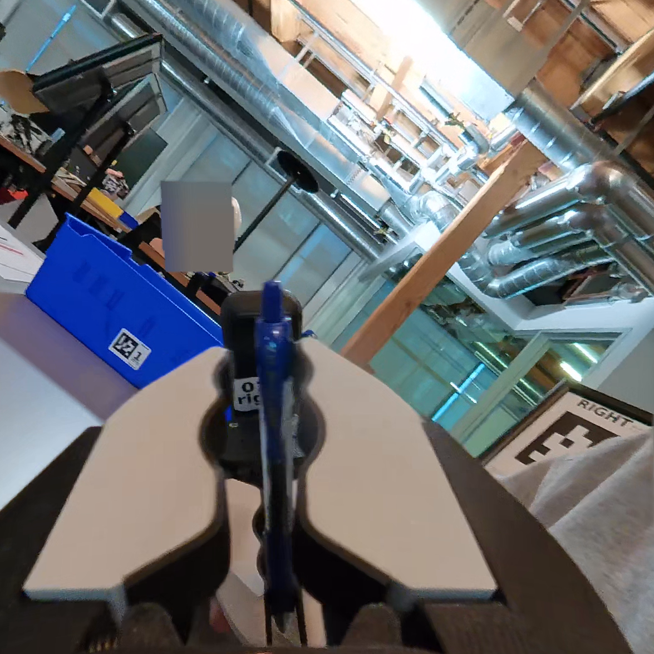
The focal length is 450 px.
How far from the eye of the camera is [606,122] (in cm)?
314.9

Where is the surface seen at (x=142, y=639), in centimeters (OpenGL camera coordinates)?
(-2.4, -4.0, -5.0)

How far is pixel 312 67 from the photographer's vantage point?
535.1 centimetres

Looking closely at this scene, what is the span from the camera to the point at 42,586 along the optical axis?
0.179 feet

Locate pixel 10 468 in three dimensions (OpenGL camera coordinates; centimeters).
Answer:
(-17.4, -7.8, -21.4)

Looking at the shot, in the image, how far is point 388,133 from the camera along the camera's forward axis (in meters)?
4.688

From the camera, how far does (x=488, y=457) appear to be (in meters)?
0.936

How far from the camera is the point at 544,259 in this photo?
3878 mm

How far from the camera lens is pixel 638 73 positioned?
2705 mm

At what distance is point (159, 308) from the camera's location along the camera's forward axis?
0.474 meters

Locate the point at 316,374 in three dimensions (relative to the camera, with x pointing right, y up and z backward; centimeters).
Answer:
(-0.4, -1.3, -10.9)

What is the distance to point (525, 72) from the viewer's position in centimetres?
267.4
